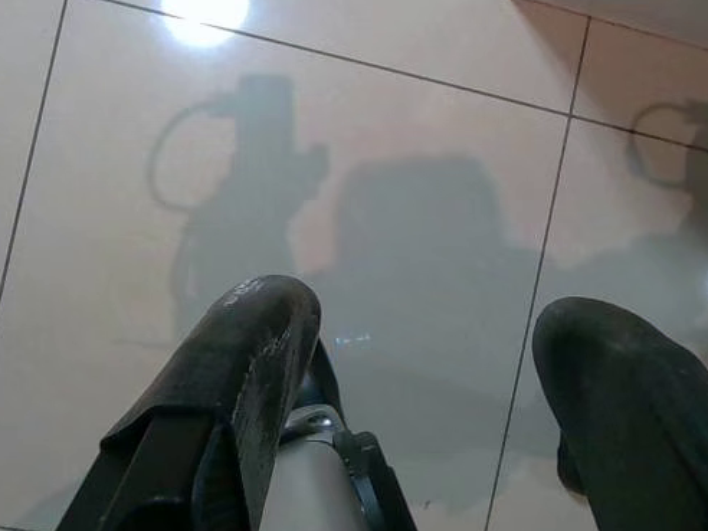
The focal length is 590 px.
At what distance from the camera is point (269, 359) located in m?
0.08

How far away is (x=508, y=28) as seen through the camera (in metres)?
0.65

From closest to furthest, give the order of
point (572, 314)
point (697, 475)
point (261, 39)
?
point (697, 475) → point (572, 314) → point (261, 39)

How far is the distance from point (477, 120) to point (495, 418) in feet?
1.13

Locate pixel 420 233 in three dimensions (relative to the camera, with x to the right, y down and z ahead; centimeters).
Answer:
(7.6, -3.5, 65.6)

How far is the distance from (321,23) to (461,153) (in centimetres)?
20.8

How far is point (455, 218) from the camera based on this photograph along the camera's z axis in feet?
2.16

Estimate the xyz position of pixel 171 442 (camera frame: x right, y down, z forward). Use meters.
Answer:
(-0.019, 0.019, 0.061)

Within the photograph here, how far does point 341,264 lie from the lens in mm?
651

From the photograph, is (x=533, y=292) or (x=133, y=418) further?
(x=533, y=292)

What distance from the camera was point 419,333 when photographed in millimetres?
662

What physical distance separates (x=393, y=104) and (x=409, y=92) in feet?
0.07

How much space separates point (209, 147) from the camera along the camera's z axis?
2.065 ft

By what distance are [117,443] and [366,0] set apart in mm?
649

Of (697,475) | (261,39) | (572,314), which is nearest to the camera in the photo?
(697,475)

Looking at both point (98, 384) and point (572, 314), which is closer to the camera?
point (572, 314)

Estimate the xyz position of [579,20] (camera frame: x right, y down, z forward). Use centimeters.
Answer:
(26.0, -28.2, 65.7)

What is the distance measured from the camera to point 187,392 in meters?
0.07

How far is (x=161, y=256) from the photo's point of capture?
63.4cm

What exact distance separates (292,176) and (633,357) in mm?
587

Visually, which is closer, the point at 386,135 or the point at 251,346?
the point at 251,346

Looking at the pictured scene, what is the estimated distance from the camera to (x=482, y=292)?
665 mm

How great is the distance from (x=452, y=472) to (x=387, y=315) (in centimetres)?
20.1
